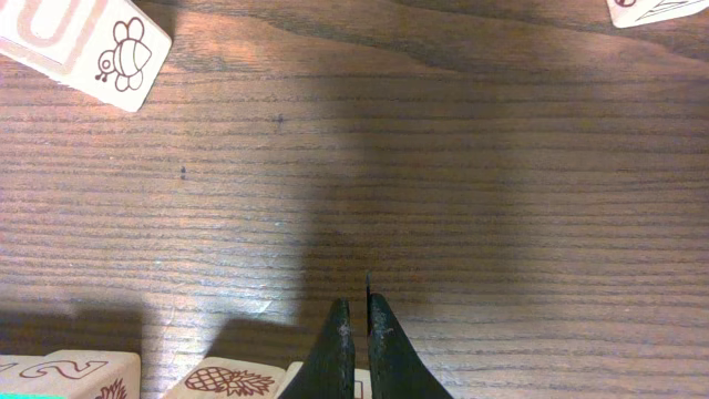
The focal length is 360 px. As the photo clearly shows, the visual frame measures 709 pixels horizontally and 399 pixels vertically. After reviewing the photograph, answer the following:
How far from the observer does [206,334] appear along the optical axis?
12.0 centimetres

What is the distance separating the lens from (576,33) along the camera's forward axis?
12.2 cm

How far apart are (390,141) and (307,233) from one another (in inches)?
1.64

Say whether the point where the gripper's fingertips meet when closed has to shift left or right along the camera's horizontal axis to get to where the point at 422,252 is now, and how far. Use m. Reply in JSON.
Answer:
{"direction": "right", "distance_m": 0.024}

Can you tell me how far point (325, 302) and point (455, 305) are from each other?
0.141ft

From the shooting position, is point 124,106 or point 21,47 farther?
point 124,106

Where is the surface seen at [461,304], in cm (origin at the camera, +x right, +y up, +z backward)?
(3.6, -3.5, -11.8)

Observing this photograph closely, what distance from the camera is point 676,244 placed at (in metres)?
0.116

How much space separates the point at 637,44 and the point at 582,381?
0.373 ft

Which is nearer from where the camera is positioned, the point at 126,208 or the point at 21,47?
the point at 21,47

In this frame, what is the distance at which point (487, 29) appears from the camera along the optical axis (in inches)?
4.83

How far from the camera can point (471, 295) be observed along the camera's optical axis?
11.8 centimetres

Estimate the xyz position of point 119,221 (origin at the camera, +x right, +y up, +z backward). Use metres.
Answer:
(-0.080, -0.008, -0.124)

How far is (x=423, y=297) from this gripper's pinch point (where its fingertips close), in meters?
0.034

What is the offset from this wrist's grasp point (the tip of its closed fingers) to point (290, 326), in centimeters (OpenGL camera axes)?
(-2.0, -0.8, -2.5)

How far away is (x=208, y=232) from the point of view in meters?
0.122

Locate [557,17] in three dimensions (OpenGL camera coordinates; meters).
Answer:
(0.071, 0.062, -0.122)

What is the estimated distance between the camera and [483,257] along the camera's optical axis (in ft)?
0.389

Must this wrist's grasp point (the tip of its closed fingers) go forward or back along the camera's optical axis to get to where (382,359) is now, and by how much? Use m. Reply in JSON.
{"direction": "back", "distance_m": 0.031}

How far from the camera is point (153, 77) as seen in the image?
0.408ft

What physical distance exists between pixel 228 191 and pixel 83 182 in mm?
52

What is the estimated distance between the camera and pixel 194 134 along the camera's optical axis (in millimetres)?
124

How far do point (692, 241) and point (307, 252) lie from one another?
0.415 feet

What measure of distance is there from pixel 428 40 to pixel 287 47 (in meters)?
0.049

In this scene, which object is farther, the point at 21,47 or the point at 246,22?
the point at 246,22
